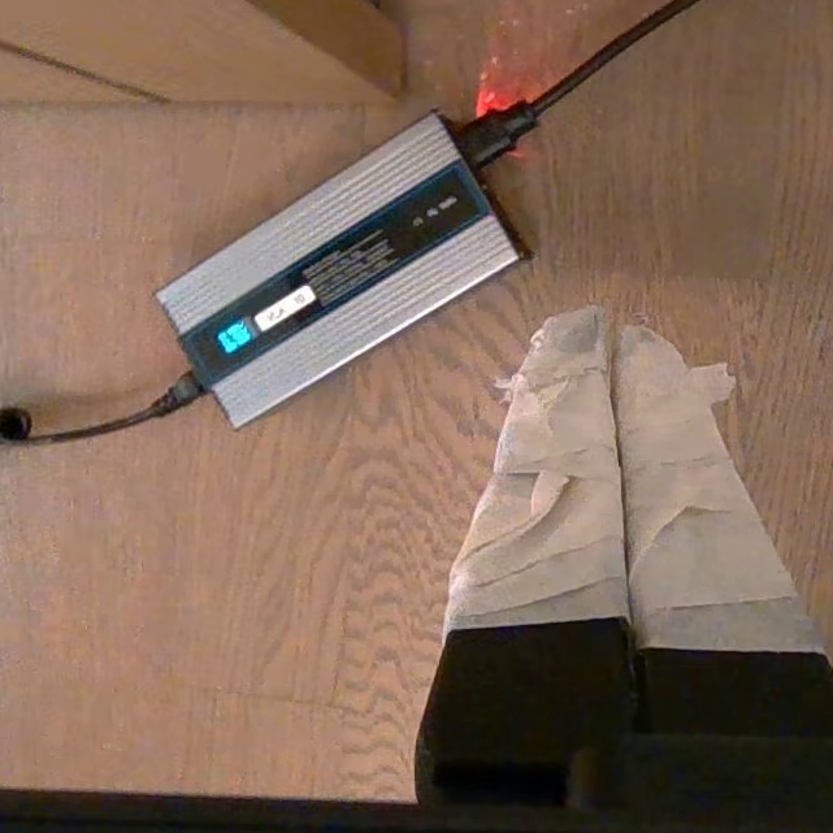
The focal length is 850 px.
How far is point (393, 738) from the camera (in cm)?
61.6
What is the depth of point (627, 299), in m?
0.554
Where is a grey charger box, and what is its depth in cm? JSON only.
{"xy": [393, 237], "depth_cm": 52.0}
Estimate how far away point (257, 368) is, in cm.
54.0
